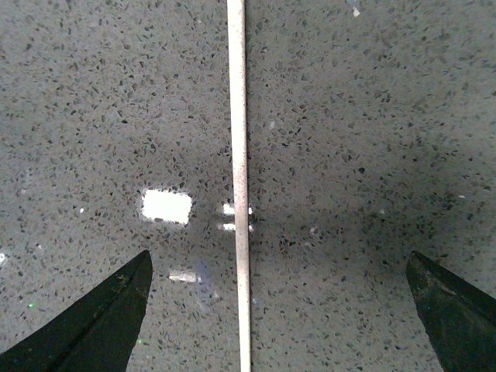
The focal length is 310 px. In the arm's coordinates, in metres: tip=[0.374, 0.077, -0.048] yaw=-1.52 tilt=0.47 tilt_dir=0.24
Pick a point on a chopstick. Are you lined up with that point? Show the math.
Chopstick: pixel (239, 187)
Spot straight below the gripper: (274, 230)
Gap right in the picture ≈ -0.017 m
Gap up in the picture ≈ 0.021 m
Picture right, in the arm's axes = (cos(yaw), sin(yaw)) = (cos(-1.52), sin(-1.52)) = (0.051, -0.999)
Picture up, in the arm's axes = (-sin(yaw), cos(yaw)) = (0.999, 0.051)
Move = gap right × picture right + gap up × picture up = -0.017 × (0.051, -0.999) + 0.021 × (0.999, 0.051) = (0.020, 0.018) m
Target = tip + move = (0.374, 0.077) + (0.020, 0.018) = (0.394, 0.095) m
Distance to move = √(0.020² + 0.018²) = 0.027 m
Lined up (within 0.02 m)? 0.027 ≥ 0.02, so no
